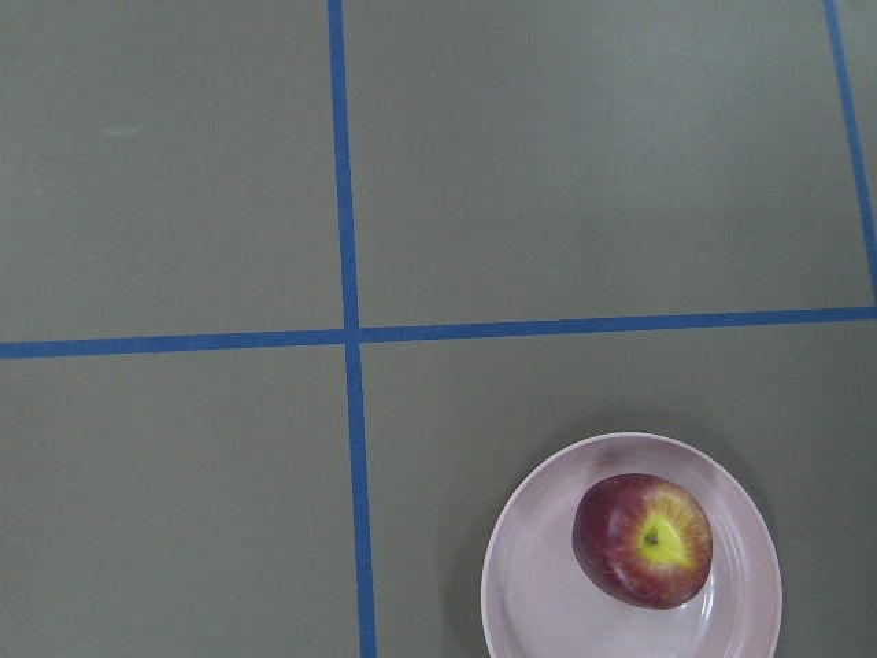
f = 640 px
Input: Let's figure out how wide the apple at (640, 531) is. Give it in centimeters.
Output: 8.0
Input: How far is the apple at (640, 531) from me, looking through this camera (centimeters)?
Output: 37.0
